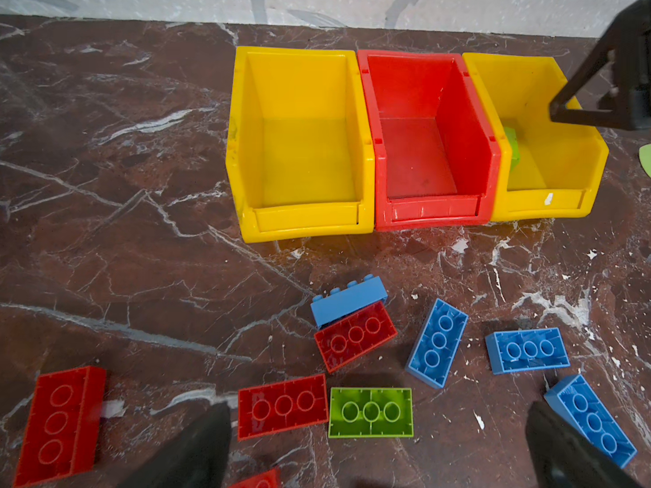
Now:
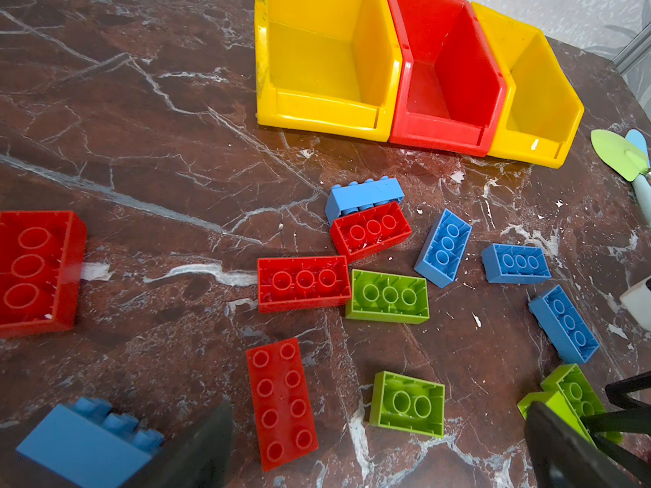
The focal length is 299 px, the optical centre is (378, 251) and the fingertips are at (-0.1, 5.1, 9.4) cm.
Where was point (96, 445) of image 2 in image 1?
out of view
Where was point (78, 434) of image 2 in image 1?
out of view
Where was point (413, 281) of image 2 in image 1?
[396, 392]
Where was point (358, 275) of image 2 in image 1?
[337, 394]
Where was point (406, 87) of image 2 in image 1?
[383, 179]
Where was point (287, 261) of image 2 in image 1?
[266, 388]
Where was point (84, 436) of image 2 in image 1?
out of view
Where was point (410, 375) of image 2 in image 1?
out of view
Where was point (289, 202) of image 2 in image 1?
[278, 311]
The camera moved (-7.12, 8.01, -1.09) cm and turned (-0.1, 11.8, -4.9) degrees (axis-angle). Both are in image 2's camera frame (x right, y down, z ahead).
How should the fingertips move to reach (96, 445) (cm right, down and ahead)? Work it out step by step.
Match in image 1: out of view, so can't triangulate
Depth ≈ 13.8 cm
Right of the camera ≈ -13.0 cm
Down from the camera ≈ 8.4 cm
From the fingertips = (right, down, depth) - fingertips = (-13.0, 8.4, 13.8) - (-0.1, 5.1, 9.4) = (-12.9, 3.3, 4.4) cm
Is that point where the fingertips would close? no
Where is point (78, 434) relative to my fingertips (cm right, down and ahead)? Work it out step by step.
Match in image 1: out of view, so can't triangulate
Depth ≈ 13.8 cm
Right of the camera ≈ -13.9 cm
Down from the camera ≈ 7.9 cm
From the fingertips = (right, down, depth) - fingertips = (-13.9, 7.9, 13.8) - (-0.1, 5.1, 9.4) = (-13.8, 2.8, 4.4) cm
Is that point where the fingertips would close? no
